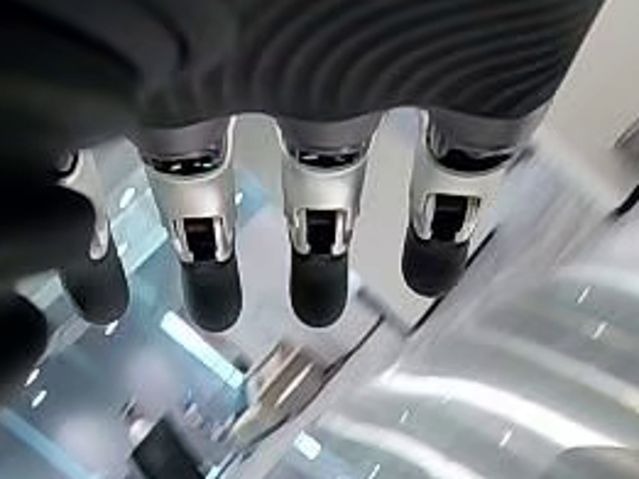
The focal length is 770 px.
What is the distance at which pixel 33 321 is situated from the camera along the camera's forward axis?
0.061m

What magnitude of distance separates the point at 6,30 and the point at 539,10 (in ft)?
0.145

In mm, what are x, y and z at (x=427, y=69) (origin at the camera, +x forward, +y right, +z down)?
(75, 10, -15)

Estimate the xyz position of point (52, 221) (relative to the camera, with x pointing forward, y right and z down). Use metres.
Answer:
(0.057, -0.020, -0.001)

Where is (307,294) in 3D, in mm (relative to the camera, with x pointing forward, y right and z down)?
(147, -2, 11)

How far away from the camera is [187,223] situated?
0.130 m

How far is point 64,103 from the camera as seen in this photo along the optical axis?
0.176ft

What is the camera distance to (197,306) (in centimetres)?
15.8

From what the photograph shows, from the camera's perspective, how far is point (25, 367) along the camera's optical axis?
60mm

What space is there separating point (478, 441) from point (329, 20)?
0.312 feet

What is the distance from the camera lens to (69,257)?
59 millimetres

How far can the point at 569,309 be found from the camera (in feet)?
0.684

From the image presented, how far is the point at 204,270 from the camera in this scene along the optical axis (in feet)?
0.477

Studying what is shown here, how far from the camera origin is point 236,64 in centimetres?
6.9
